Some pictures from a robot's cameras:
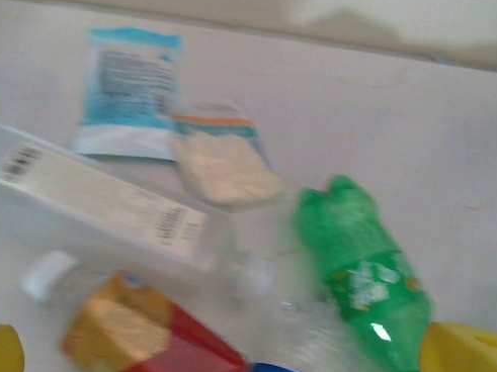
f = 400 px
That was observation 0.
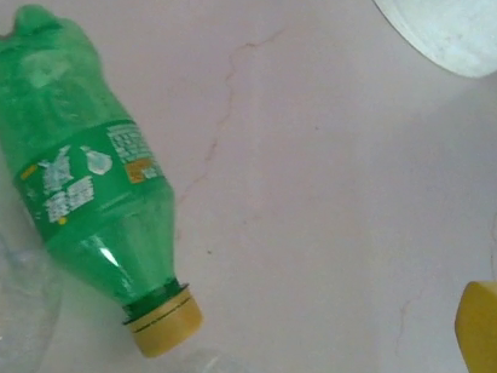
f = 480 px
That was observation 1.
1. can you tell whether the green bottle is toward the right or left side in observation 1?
Left
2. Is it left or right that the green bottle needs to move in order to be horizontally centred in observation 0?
Left
